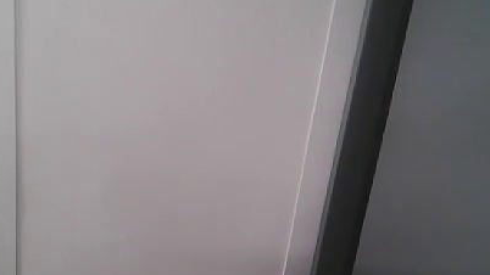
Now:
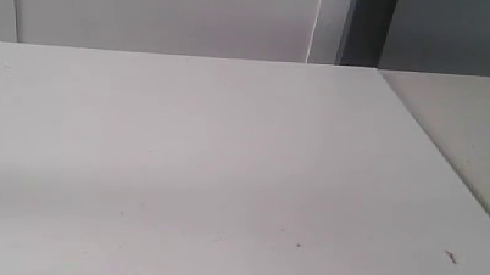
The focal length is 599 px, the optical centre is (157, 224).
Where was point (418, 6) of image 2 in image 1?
[370, 262]
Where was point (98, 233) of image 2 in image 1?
out of view
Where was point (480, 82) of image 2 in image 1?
out of view
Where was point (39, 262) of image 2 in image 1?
out of view
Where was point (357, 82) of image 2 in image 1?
out of view
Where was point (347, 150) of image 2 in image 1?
out of view
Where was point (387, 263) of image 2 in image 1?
out of view
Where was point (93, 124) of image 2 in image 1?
out of view
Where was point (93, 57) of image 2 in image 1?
out of view
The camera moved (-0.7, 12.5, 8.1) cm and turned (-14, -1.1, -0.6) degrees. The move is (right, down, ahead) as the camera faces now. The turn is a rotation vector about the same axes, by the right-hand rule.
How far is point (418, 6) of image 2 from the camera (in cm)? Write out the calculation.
Match in image 1: (370, 262)
Lens distortion: small
With the camera's turn undone = (370, 262) rotated by (14, 1.1, 0.6) degrees = (387, 116)
Shift in y = 116 - 6 = 110 px
Pixels from centre = 116 - 224 = -108 px
Depth = (focal length * move down - pixels from centre * move ahead) / shift = (599 * 12.5 - (-108) * 8.1) / 110 = (7487.5 - (-874.8)) / 110 = 8362.3 / 110 = 76.0 cm
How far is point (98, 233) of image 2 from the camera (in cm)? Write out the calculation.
Match in image 1: out of view, so can't triangulate
Depth by eye ≈ 40.4 cm
